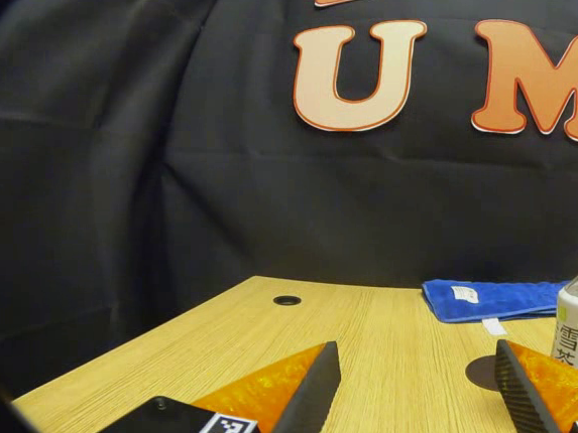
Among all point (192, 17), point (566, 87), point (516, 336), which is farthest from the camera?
point (192, 17)

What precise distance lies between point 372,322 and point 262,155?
1.440ft

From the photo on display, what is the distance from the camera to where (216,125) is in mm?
701

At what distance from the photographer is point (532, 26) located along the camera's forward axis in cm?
42.6

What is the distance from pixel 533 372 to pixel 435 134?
1.802 ft

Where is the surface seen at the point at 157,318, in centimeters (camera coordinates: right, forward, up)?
(-34.4, 71.2, -26.9)

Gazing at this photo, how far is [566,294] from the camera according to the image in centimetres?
14.7

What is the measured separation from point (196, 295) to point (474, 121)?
2.406 ft

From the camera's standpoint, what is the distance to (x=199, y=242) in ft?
2.35

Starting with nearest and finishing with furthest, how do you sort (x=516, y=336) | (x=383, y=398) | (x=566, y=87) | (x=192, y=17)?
1. (x=383, y=398)
2. (x=516, y=336)
3. (x=566, y=87)
4. (x=192, y=17)

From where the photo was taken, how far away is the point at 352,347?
0.38 meters

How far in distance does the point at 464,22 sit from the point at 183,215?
2.543 feet

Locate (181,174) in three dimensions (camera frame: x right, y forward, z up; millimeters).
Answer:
(-253, 707, 101)

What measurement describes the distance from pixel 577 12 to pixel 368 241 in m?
0.79

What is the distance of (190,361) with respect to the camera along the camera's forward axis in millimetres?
343

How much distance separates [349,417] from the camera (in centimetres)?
24.1

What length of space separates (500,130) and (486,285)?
350 millimetres

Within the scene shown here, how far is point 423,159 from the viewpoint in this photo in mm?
555

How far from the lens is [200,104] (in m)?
0.70

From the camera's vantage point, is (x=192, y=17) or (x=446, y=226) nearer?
(x=446, y=226)

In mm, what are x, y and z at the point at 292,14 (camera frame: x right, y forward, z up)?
(-48, 666, 557)

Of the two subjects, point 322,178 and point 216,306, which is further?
point 322,178

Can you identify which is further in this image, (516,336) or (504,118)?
(504,118)
